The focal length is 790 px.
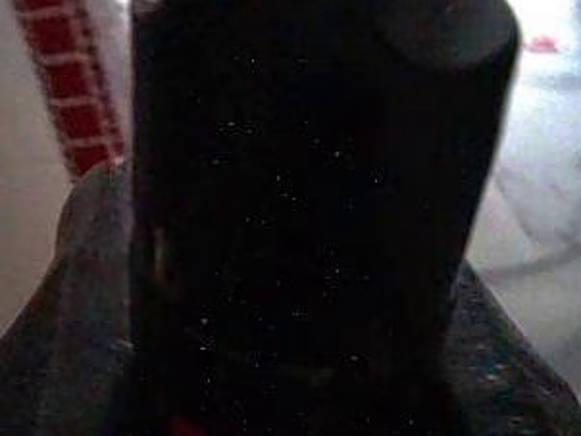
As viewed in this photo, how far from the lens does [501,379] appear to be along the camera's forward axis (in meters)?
0.067

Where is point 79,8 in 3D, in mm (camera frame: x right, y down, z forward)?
(-204, -203, 734)

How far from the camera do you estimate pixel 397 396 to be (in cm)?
6.4

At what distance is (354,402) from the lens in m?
0.063

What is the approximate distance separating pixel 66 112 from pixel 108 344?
0.779 metres

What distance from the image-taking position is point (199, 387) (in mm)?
61

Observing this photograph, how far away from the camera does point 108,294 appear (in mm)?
68

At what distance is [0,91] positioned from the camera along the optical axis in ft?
2.619

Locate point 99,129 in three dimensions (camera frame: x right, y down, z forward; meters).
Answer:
(-0.201, -0.093, 0.807)

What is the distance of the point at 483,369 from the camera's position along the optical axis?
0.067 metres

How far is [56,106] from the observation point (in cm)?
79.7

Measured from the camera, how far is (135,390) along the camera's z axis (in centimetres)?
6.3

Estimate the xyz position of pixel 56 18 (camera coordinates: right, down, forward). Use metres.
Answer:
(-0.228, -0.195, 0.738)

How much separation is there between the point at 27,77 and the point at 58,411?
78.5cm
